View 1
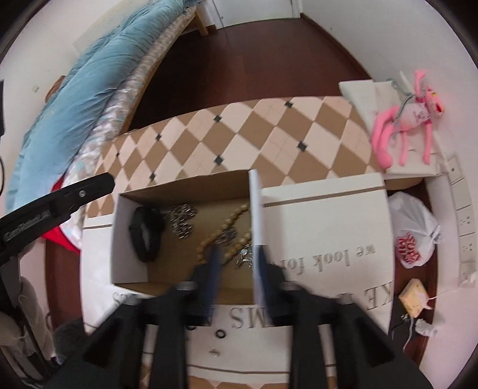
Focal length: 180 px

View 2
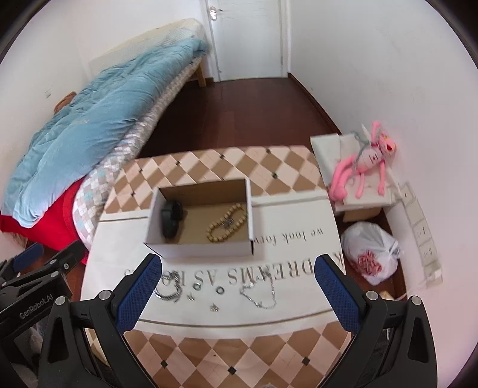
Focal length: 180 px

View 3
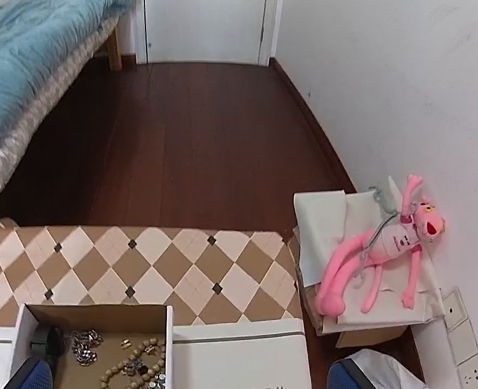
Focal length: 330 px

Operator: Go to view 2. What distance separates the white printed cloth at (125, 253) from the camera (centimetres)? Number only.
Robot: 34.6
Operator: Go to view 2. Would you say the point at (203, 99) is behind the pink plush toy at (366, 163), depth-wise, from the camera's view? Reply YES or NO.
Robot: YES
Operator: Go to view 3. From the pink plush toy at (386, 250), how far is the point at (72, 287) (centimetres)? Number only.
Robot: 75.3
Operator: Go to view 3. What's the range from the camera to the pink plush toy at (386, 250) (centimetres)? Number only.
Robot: 82.4
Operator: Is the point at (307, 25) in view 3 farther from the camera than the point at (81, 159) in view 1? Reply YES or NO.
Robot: YES
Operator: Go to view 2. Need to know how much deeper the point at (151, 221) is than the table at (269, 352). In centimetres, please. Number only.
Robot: 8.3
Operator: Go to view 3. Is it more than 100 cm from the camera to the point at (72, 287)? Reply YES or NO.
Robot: NO
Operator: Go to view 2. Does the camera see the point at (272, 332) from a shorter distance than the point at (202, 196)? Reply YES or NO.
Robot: YES
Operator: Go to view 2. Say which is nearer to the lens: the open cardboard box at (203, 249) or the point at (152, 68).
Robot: open cardboard box at (203, 249)
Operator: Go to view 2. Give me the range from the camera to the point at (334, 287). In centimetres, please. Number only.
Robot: 7.8
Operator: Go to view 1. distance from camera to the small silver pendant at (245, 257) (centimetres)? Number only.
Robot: 21.7
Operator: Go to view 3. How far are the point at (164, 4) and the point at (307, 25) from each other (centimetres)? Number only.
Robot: 97.8
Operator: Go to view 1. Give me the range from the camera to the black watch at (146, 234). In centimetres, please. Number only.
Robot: 22.0
